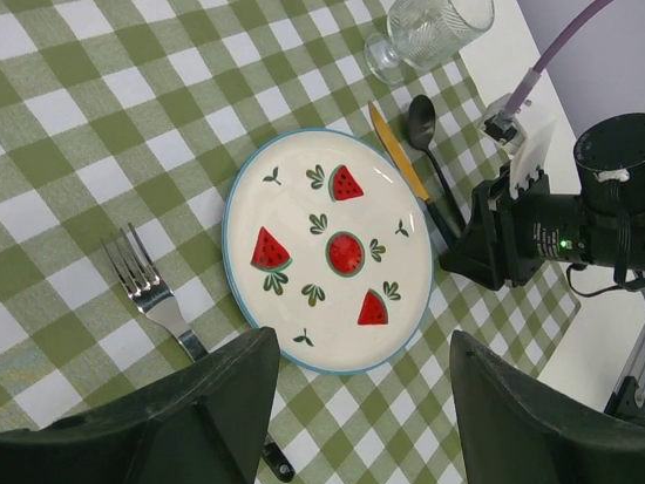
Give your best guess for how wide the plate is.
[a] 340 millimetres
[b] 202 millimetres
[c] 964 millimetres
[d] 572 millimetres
[b]

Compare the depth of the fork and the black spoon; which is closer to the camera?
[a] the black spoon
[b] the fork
[b]

